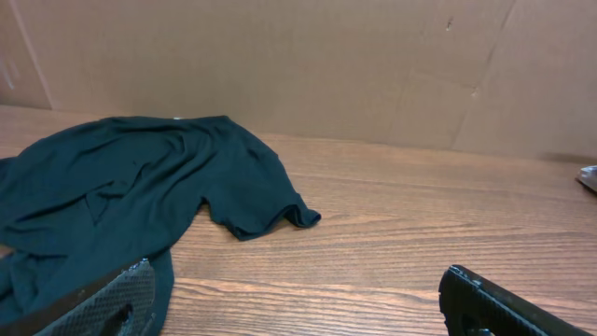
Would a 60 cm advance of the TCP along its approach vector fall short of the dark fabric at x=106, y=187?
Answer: No.
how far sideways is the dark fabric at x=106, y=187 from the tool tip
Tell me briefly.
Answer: From here, 23.8 cm to the left.
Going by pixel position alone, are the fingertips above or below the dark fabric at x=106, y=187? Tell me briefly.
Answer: The fingertips appear below the dark fabric at x=106, y=187 in the picture.
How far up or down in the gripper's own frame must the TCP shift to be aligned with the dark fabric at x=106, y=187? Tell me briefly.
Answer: Shift 11.1 cm down.
